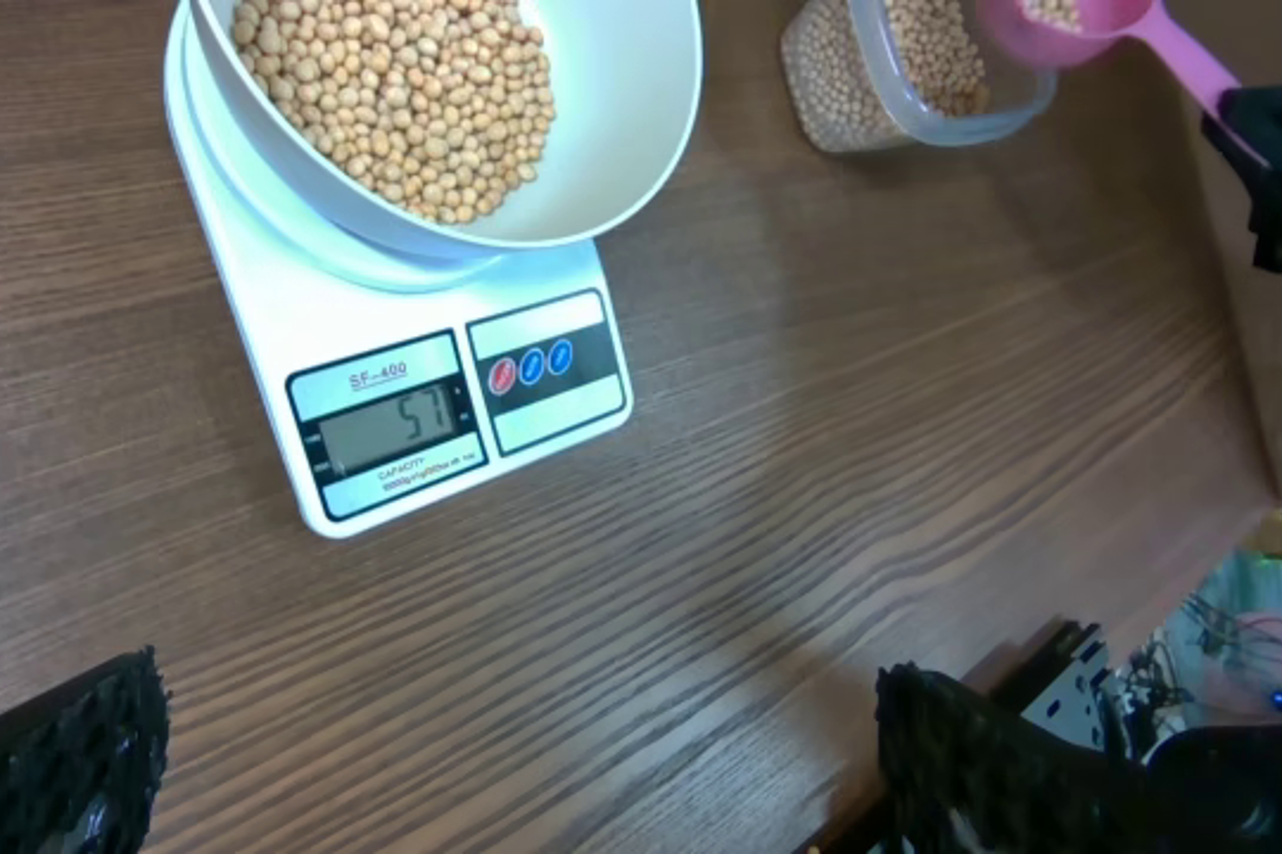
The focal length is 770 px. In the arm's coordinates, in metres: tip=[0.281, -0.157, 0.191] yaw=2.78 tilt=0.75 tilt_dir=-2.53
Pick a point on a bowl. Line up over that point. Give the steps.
Bowl: at (620, 43)
Spot straight below the gripper: (271, 589)
Offset right in the picture ≈ 0.103 m
Offset up in the picture ≈ 0.203 m
Picture right, in the arm's axes = (cos(yaw), sin(yaw)) = (cos(2.78), sin(2.78)) = (-0.935, 0.354)
Picture up, in the arm's axes = (-sin(yaw), cos(yaw)) = (-0.354, -0.935)
Move = offset right × picture right + offset up × picture up = 0.103 × (-0.935, 0.354) + 0.203 × (-0.354, -0.935) = (-0.168, -0.153) m
Target = tip + move = (0.281, -0.157) + (-0.168, -0.153) = (0.113, -0.310) m
Length of the move = √((-0.168)² + (-0.153)²) = 0.227 m
Lined up before the move (within 0.02 m)? 0.227 ≥ 0.02, so no
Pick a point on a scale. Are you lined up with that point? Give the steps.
Scale: at (440, 368)
Spot straight below the gripper: (271, 589)
Offset right in the picture ≈ 0.054 m
Offset up in the picture ≈ 0.083 m
Picture right, in the arm's axes = (cos(yaw), sin(yaw)) = (cos(2.78), sin(2.78)) = (-0.935, 0.354)
Picture up, in the arm's axes = (-sin(yaw), cos(yaw)) = (-0.354, -0.935)
Move = offset right × picture right + offset up × picture up = 0.054 × (-0.935, 0.354) + 0.083 × (-0.354, -0.935) = (-0.080, -0.058) m
Target = tip + move = (0.281, -0.157) + (-0.080, -0.058) = (0.201, -0.215) m
Length of the move = √((-0.080)² + (-0.058)²) = 0.099 m
Lined up (within 0.02 m)? 0.099 ≥ 0.02, so no
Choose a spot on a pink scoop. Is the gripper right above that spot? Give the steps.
Pink scoop: at (1048, 46)
Spot straight below the gripper: (271, 589)
Offset right in the picture ≈ 0.306 m
Offset up in the picture ≈ 0.244 m
Picture right, in the arm's axes = (cos(yaw), sin(yaw)) = (cos(2.78), sin(2.78)) = (-0.935, 0.354)
Picture up, in the arm's axes = (-sin(yaw), cos(yaw)) = (-0.354, -0.935)
Move = offset right × picture right + offset up × picture up = 0.306 × (-0.935, 0.354) + 0.244 × (-0.354, -0.935) = (-0.372, -0.120) m
Target = tip + move = (0.281, -0.157) + (-0.372, -0.120) = (-0.091, -0.277) m
Length of the move = √((-0.372)² + (-0.120)²) = 0.391 m
Lined up (within 0.02 m)? 0.391 ≥ 0.02, so no
